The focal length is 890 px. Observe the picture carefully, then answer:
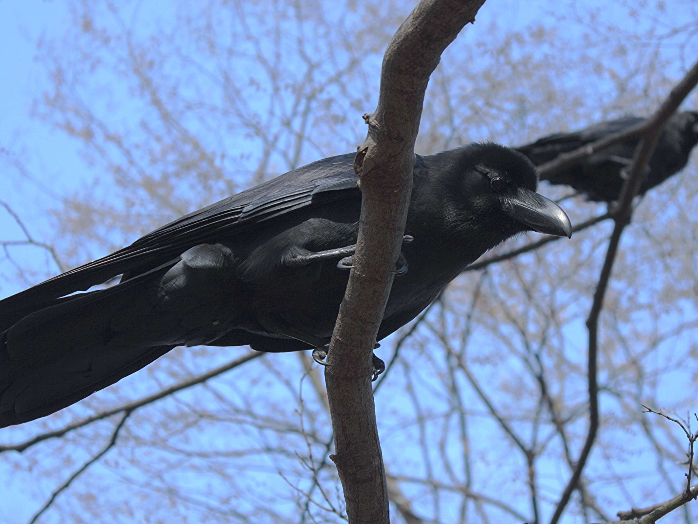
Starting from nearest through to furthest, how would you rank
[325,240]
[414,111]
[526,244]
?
[414,111], [325,240], [526,244]

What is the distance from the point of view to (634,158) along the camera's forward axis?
5970mm

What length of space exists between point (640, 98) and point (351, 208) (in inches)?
255

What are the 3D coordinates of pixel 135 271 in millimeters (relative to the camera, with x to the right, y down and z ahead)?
(-848, 38, 3583)

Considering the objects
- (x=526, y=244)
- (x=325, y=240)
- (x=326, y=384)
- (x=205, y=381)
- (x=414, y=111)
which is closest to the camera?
(x=414, y=111)

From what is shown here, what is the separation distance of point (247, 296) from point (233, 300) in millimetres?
57

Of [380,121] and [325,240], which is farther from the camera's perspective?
[325,240]

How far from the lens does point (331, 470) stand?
25.0 feet

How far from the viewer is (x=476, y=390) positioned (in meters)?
8.43

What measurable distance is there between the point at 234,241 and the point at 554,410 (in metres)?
4.48

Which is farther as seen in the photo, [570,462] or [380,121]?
[570,462]

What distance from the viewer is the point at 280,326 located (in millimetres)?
3575

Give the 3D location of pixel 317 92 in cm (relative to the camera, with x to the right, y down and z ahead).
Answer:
(-31, -169, 887)

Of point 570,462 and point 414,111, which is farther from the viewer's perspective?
point 570,462

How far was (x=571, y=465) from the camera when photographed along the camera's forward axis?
263 inches

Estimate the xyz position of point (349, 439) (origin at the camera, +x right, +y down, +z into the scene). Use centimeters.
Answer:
(0, 57, 286)

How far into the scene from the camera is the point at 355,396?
2775mm

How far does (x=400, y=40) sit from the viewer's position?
2.19 meters

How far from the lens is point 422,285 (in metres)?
3.43

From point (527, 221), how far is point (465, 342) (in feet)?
17.2

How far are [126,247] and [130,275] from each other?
4.4 inches

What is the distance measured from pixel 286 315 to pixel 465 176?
0.90 meters

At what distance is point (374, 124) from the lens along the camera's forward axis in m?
2.37
